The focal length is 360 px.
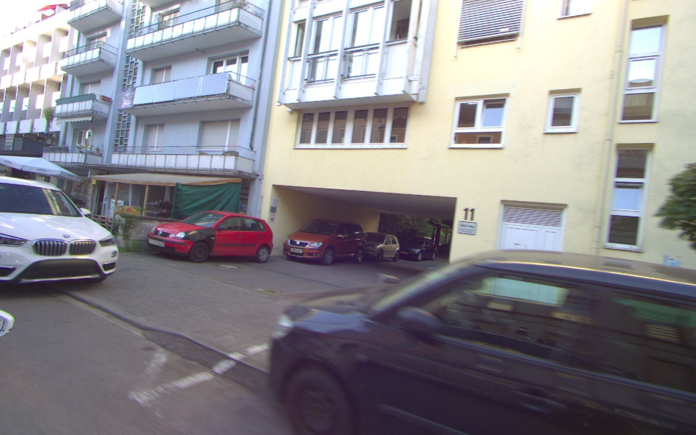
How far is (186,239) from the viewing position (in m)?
9.38

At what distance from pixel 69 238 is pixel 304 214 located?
1044 cm

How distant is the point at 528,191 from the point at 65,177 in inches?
871

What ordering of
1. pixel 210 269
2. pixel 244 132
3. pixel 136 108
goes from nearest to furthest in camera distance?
pixel 210 269 < pixel 244 132 < pixel 136 108

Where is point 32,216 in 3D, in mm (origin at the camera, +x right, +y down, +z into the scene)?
(-4937, -160, 5563)

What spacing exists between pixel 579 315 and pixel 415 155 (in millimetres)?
8406

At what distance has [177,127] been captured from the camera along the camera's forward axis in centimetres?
1684

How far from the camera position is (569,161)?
343 inches

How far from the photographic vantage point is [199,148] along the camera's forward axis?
1618 cm

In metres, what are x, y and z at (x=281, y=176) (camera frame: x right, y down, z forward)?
(-2.55, -1.81, 13.33)

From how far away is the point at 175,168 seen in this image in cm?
1668

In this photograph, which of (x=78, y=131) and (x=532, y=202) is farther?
(x=78, y=131)

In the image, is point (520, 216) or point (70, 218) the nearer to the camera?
point (70, 218)

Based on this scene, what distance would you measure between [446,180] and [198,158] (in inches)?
389

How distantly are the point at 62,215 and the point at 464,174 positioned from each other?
9.03 m

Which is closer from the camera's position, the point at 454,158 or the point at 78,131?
the point at 454,158

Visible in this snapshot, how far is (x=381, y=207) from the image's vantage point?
16792mm

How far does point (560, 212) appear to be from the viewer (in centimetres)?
888

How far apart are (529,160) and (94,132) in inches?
908

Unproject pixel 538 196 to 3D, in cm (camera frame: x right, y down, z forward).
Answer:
(475, -74, 898)

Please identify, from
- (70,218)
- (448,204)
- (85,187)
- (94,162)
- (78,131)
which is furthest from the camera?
(85,187)

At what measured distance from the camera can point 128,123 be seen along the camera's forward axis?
63.8 ft

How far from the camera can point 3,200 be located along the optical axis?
694cm
